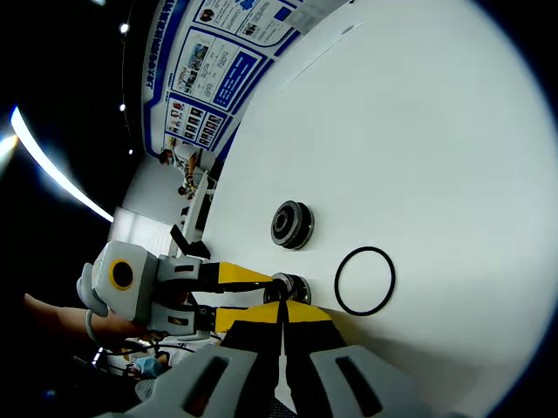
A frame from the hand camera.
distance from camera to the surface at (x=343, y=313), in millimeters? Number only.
102

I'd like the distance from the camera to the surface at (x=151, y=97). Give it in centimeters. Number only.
197.2

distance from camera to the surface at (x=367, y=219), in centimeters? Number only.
11.3

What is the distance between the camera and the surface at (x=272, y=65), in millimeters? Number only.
1650

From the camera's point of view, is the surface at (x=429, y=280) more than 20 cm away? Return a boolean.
false

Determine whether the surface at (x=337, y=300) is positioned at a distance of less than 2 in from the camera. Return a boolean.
false

